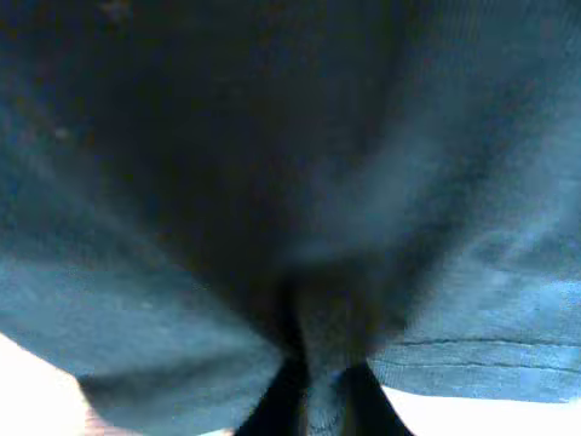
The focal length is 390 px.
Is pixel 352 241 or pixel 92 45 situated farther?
pixel 352 241

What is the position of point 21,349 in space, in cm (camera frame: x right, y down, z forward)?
(-6.7, 3.3, 10.4)

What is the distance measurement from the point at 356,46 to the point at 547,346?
98mm

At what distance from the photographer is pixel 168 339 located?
0.10m

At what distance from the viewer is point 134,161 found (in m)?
0.07

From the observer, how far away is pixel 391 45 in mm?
59

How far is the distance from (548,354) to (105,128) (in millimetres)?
123

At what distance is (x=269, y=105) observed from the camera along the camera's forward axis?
67 mm

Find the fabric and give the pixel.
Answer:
(301, 158)

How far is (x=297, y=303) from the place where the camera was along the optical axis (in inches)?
3.77

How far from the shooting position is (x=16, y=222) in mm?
83

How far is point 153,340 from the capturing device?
10.5 cm

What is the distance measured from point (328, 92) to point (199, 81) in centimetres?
2.1

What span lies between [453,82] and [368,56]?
1.5 cm

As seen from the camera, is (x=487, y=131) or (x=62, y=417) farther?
(x=62, y=417)

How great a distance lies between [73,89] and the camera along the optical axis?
65 mm

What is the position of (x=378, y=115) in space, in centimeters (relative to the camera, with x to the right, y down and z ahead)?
(1.5, -1.8, 6.8)

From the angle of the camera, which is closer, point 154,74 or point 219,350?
point 154,74
